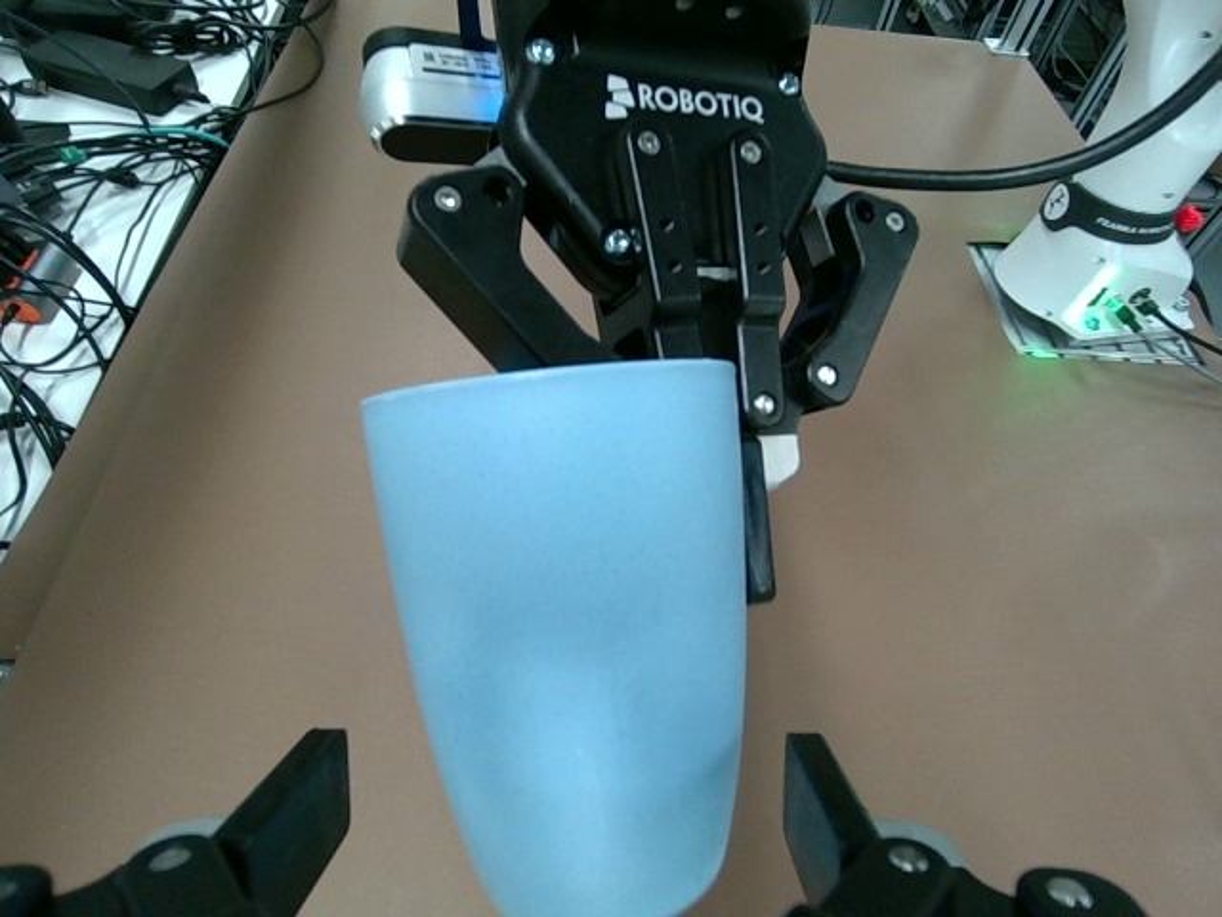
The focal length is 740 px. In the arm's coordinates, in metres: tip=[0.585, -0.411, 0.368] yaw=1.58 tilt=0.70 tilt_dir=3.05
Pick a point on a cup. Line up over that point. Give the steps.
Cup: at (564, 633)
Where the gripper would land: (570, 746)
Offset right in the picture: about -0.002 m
Offset up in the picture: about 0.008 m
Picture right, in the arm's axes = (cos(yaw), sin(yaw)) = (cos(1.58), sin(1.58)) = (-0.009, 1.000)
Picture up, in the arm's axes = (-sin(yaw), cos(yaw)) = (-1.000, -0.009)
Move = offset right * picture right + offset up * picture up = -0.002 * (-0.009, 1.000) + 0.008 * (-1.000, -0.009) = (-0.008, -0.002) m
New position = tip + move = (0.585, -0.411) + (-0.008, -0.002) = (0.577, -0.413) m
Length of the move = sqrt((-0.008)^2 + (-0.002)^2) = 0.008 m
Already lined up (within 0.02 m)? 0.008 < 0.02, so yes
